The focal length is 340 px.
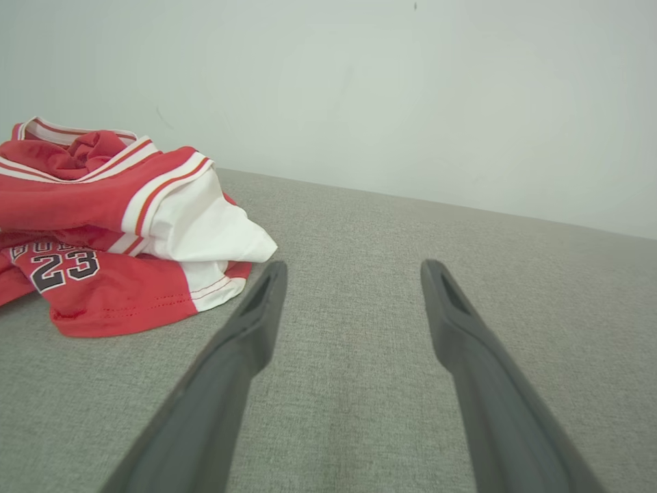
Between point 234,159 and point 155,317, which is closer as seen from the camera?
point 155,317

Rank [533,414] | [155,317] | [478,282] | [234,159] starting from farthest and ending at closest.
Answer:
[234,159]
[478,282]
[155,317]
[533,414]

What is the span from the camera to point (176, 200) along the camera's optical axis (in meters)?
0.251

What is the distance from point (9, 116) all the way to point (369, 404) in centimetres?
82.8

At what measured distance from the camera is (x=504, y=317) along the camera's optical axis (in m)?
0.264

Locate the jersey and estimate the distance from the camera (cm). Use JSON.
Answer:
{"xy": [68, 226], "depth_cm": 22.6}

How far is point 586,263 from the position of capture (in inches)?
14.32

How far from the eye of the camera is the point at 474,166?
2.030 feet

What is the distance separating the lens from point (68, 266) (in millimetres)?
222

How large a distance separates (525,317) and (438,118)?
42.8 cm

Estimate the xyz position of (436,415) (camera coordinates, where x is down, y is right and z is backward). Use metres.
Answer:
(0.103, 0.066, -0.194)

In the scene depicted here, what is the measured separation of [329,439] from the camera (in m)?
0.179

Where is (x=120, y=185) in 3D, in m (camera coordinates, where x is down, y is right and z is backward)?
(-0.042, -0.143, -0.238)

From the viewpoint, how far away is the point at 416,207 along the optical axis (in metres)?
0.442

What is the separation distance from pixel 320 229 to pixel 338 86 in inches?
13.36

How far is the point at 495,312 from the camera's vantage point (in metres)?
0.268

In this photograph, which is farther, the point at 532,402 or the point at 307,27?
the point at 307,27

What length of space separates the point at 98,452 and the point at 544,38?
728mm
